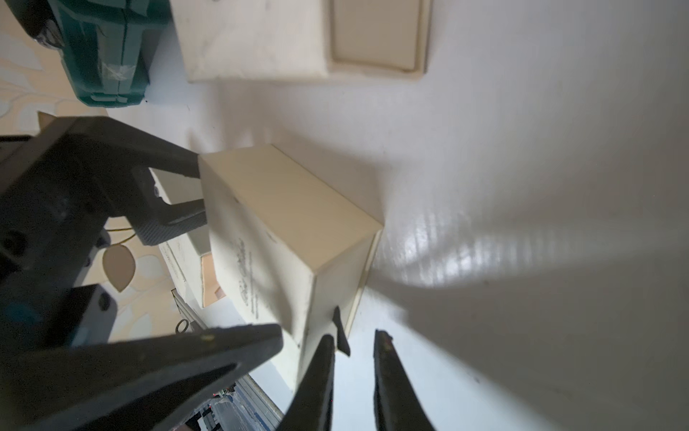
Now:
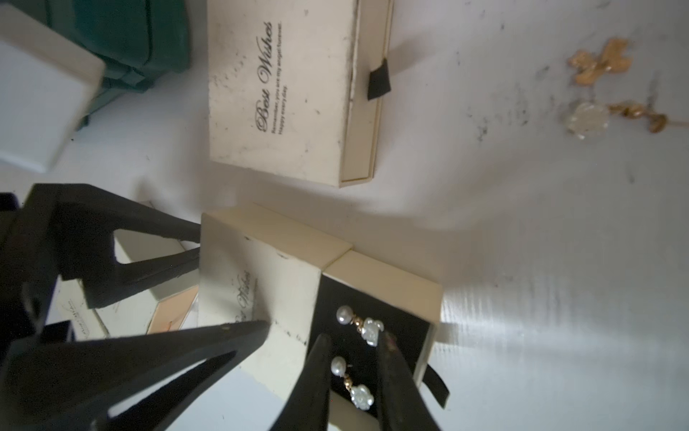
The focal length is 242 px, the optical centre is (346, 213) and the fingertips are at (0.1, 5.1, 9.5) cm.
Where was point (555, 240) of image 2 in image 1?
out of view
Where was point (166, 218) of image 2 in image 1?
[185, 154]
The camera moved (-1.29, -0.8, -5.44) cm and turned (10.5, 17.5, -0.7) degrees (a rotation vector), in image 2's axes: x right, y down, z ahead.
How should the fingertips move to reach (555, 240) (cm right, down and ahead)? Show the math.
Same point in image 1: out of view, so can't triangulate
Depth by eye ≈ 9.8 cm
Right of the camera = (x - centre x) * depth / focal length = (555 - 346) * 9.8 / 242 = 8.5 cm
Down from the camera = (y - centre y) * depth / focal length = (240 - 213) * 9.8 / 242 = 1.1 cm
From the fingertips = (right, down, depth) - fingertips = (8.5, 1.1, 9.8) - (0.1, 5.1, 9.5) = (8.4, -4.0, 0.3) cm
If I closed now, would that point be between the fingertips? no
